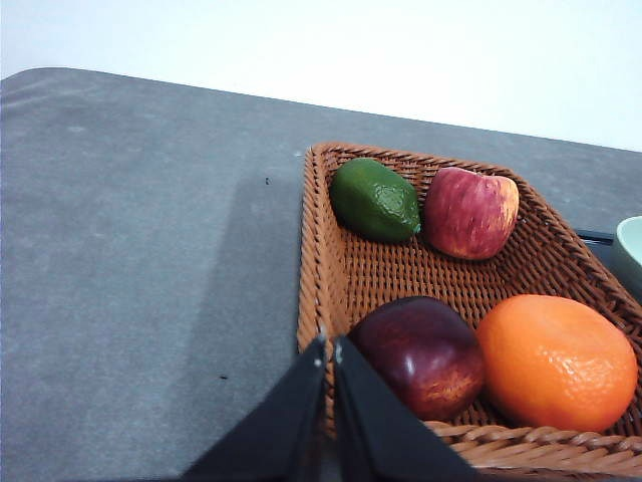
Prompt: i need the depth for the green fruit at pixel (x=375, y=201)
(Unit: centimeters) Roughly is fine.
Response: 35

Prompt: Looking at this photo, what's the depth of the dark red fruit at pixel (x=420, y=353)? (Unit: centimeters) Roughly is fine.
Response: 20

Prompt: how much behind the spot at pixel (x=320, y=446) is the red-yellow apple at pixel (x=471, y=213)
(Unit: centimeters) Roughly is fine.
Response: 23

Prompt: Need the closer of the orange fruit at pixel (x=557, y=359) and the spot at pixel (x=570, y=158) to the camera.
Response: orange fruit at pixel (x=557, y=359)

Prompt: What's the distance to the spot at pixel (x=437, y=165) from the camera position? (Unit: centimeters) Roughly is fine.
Response: 41

Prompt: delta depth the spot at pixel (x=625, y=26) vs the spot at pixel (x=172, y=441)? (Unit: centimeters) Roughly is fine.
Response: 44

Prompt: Find the depth of the spot at pixel (x=278, y=252). (Unit: centimeters) Roughly is fine.
Response: 36

Prompt: how far away is the spot at pixel (x=47, y=398) from the camera in this shot
(Unit: centimeters) Roughly is fine.
Response: 23

